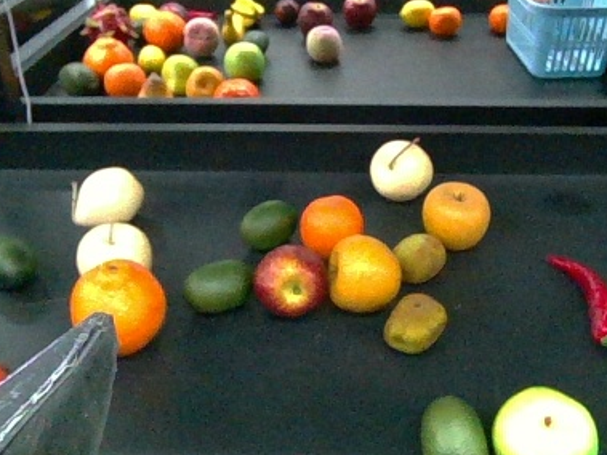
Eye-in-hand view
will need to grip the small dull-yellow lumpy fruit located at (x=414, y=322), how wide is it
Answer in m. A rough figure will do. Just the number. 0.06
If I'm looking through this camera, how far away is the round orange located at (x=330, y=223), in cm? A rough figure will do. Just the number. 78
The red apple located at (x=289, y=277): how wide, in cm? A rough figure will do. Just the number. 8
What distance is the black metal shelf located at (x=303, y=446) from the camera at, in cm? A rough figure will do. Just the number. 58
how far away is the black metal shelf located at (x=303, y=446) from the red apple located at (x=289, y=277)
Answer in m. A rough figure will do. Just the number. 0.18
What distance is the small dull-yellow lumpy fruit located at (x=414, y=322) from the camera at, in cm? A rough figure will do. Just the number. 66
